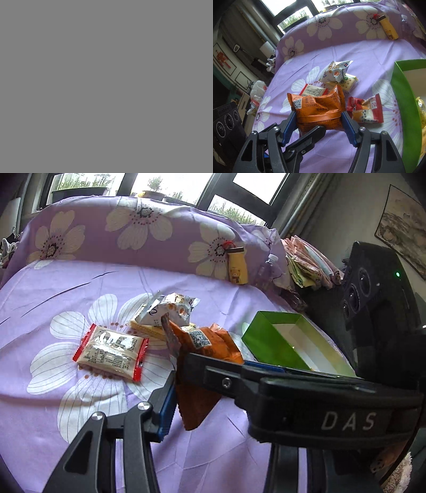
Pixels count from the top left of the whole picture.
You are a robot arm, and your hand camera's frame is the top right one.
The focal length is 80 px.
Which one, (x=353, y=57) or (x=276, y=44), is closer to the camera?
(x=353, y=57)

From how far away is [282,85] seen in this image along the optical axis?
14.63 inches

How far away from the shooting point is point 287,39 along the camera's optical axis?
490mm

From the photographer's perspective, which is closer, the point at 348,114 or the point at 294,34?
the point at 348,114

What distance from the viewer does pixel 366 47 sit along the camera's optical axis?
264mm

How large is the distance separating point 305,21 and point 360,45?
1.360 ft

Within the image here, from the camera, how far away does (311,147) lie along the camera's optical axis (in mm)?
75

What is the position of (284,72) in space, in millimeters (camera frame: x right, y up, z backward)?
(-202, 106, -439)

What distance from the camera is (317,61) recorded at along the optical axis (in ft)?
1.150

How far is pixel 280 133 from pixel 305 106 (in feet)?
0.158

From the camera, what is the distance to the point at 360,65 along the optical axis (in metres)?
0.234

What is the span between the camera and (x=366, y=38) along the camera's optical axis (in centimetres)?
31.2

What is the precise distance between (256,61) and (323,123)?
1.401m

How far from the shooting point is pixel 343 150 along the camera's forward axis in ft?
0.429

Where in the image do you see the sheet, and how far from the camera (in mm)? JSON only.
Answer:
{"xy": [366, 55], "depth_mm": 244}

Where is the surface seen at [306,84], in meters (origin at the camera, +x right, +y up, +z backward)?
(-0.044, 0.022, -0.293)

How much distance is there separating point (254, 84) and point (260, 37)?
0.795m

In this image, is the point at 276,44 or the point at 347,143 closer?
the point at 347,143

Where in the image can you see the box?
(404,106)

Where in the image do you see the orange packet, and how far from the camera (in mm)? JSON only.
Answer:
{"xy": [319, 106], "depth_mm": 103}
